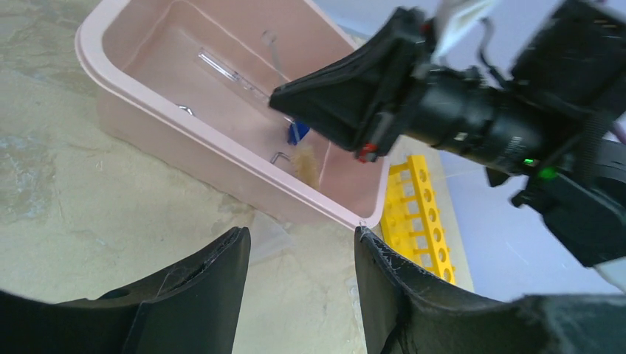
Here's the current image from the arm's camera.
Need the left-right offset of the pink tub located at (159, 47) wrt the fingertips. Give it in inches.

left by 6.9 inches

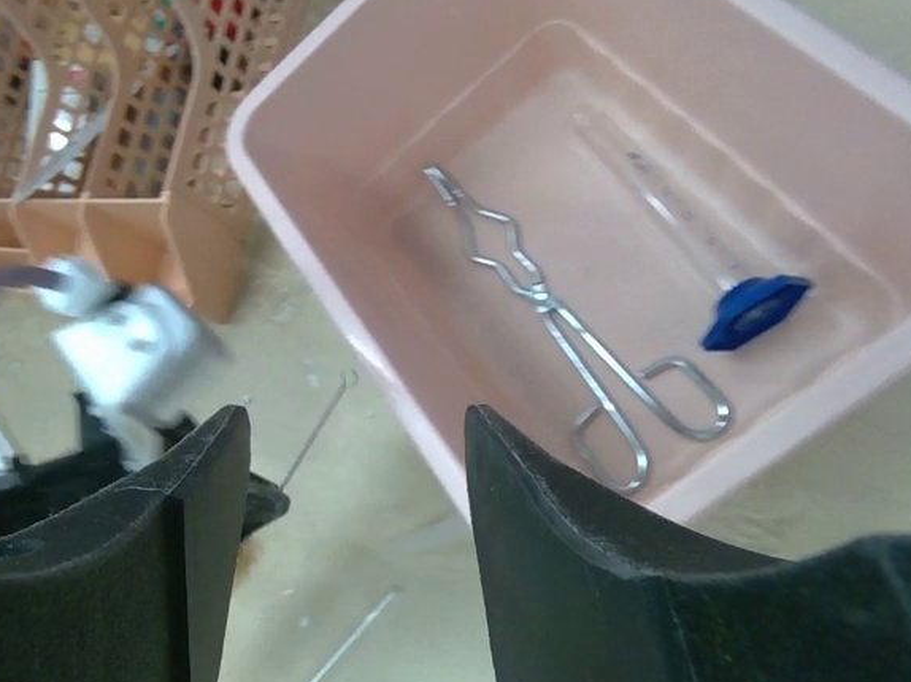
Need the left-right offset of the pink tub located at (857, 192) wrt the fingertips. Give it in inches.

right by 8.0 inches

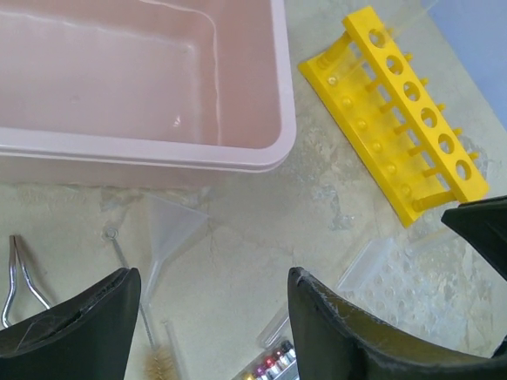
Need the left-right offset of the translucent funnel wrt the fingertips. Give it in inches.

left by 1.8 inches

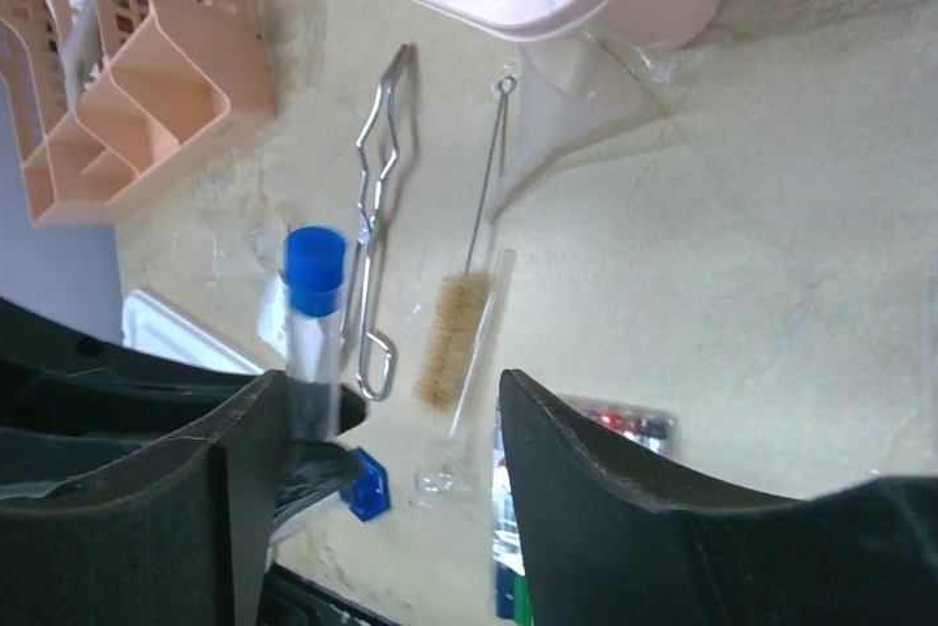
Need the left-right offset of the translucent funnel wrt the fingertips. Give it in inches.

right by 3.6 inches

